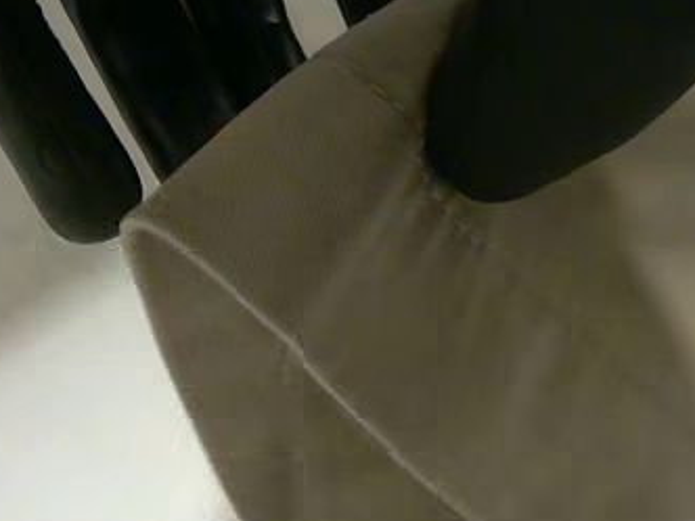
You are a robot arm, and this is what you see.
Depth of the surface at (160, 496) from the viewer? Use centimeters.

40.4 cm

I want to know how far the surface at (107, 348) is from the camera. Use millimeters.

615 mm

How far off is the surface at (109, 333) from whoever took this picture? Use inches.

25.3 in

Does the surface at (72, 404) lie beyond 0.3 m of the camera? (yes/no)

yes

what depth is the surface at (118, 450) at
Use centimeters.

46.7 cm

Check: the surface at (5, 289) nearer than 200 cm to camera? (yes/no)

yes

